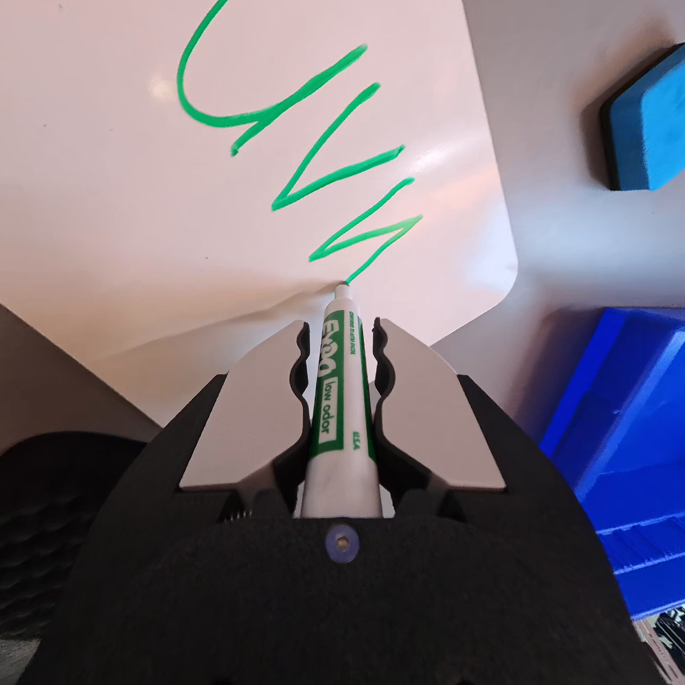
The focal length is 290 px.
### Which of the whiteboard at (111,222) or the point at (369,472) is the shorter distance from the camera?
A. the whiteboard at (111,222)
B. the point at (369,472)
B

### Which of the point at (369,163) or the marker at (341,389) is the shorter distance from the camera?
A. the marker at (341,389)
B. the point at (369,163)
A

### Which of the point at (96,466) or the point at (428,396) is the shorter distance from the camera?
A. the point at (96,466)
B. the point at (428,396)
B

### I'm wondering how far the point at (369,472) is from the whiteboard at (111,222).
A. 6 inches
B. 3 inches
A

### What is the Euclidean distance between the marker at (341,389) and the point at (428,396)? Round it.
1 inch

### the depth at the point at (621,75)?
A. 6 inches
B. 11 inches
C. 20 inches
A

